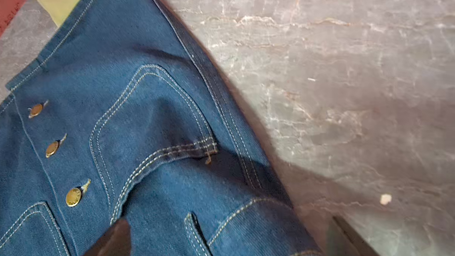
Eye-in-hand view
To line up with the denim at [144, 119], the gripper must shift left.
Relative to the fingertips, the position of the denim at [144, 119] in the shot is higher.
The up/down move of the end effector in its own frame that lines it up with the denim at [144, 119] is 6 cm down.
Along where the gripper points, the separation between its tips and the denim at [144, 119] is 17 cm.
